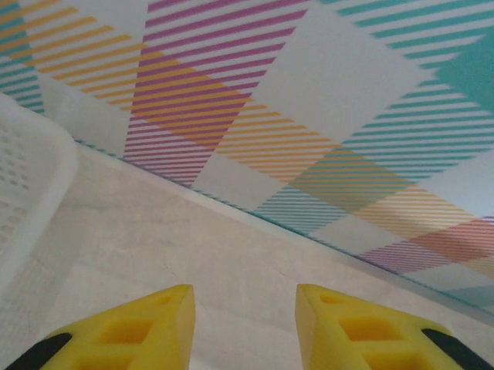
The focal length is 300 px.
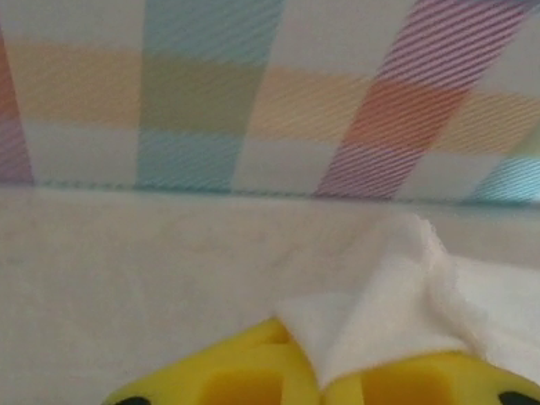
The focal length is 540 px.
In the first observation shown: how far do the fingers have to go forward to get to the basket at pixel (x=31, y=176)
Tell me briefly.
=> 0.167m or so.
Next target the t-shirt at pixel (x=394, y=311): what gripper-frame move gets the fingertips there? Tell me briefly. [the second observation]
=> Looks like 0.011m right, 0.011m up and 0.005m back.
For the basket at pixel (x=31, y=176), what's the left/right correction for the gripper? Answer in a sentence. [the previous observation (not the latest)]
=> I'd say 0.181m left.
